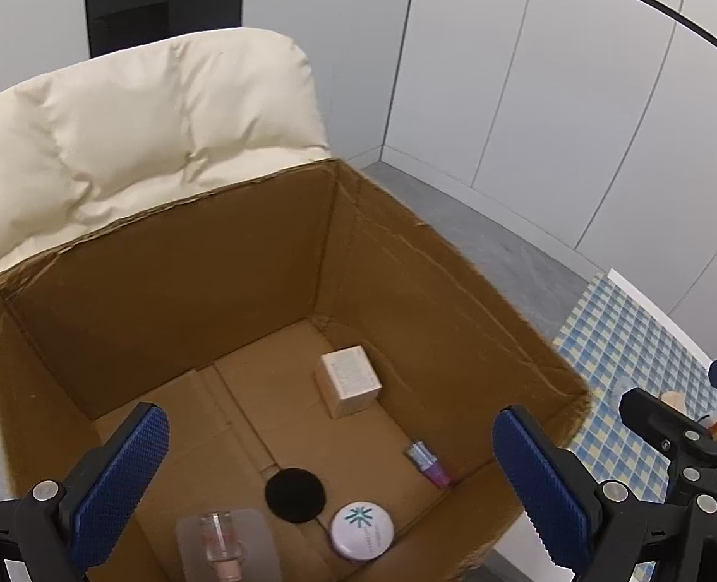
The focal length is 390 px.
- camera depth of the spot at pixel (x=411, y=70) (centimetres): 131.1
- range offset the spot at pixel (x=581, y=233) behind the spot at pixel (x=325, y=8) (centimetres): 35.5
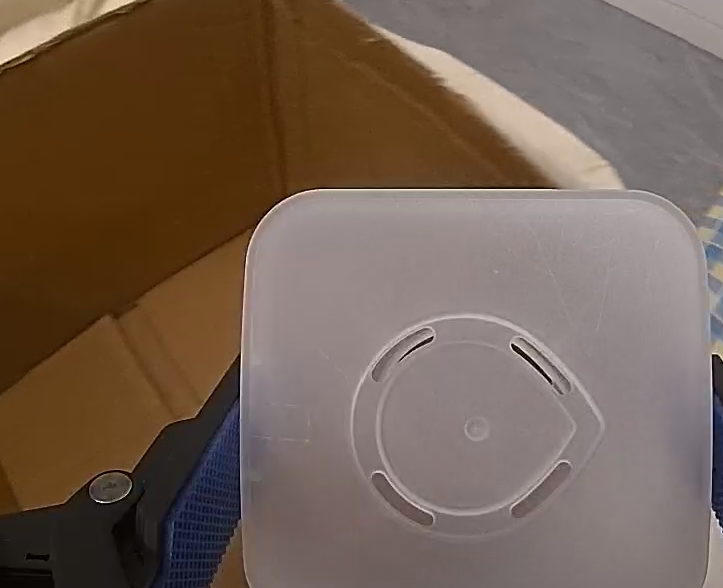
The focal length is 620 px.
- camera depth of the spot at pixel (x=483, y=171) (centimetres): 23.5
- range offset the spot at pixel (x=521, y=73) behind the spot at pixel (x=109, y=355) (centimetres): 74.4
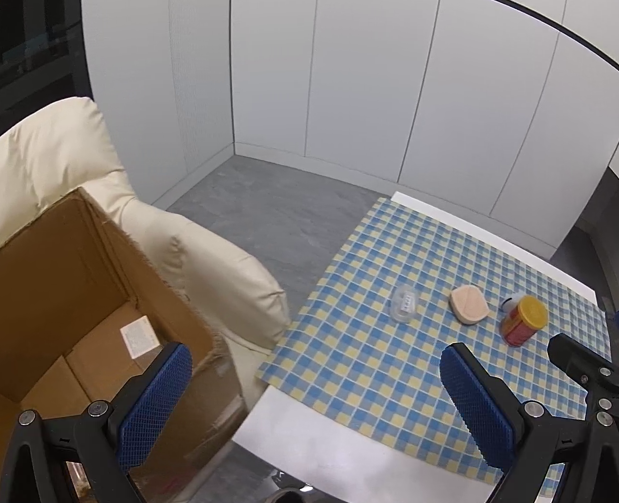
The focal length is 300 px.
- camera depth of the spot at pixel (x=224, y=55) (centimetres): 113.9
